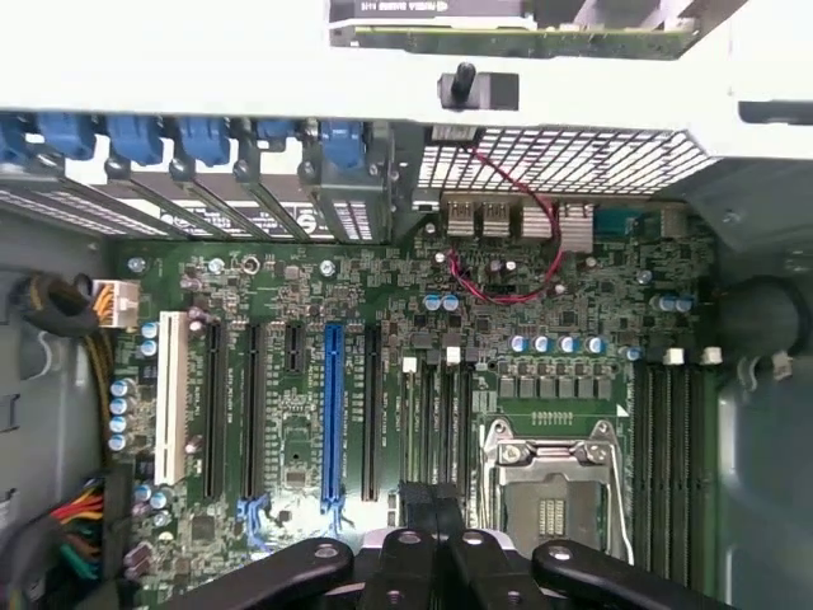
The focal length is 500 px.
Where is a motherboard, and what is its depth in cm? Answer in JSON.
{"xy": [297, 380], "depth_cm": 26.4}
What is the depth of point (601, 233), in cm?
26.8
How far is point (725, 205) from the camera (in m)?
0.20
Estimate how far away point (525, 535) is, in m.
0.26
